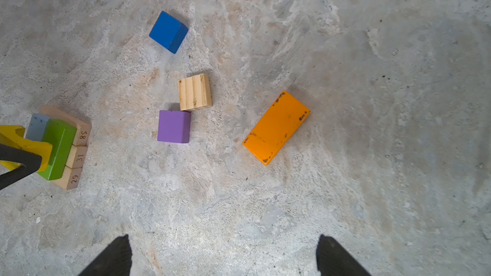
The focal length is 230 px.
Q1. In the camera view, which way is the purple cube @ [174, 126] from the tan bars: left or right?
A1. right

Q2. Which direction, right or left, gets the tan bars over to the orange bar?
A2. right

